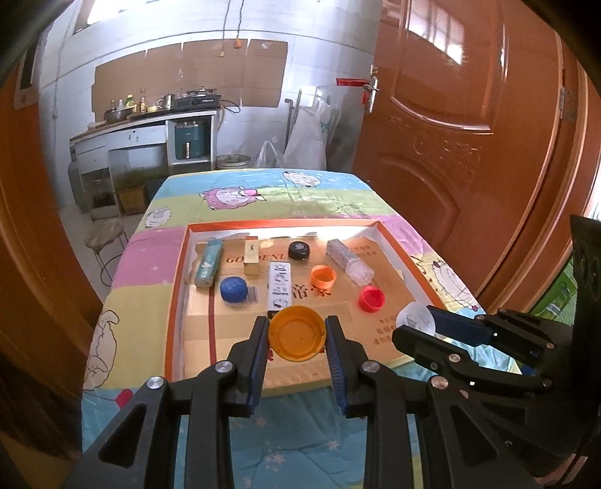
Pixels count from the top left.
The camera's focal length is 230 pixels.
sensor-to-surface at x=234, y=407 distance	7 cm
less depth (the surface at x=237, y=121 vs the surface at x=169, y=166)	the surface at x=169, y=166
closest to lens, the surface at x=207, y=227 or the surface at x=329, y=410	the surface at x=329, y=410
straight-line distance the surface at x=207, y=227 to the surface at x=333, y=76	214 cm
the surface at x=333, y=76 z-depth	159 cm
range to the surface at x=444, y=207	60 cm
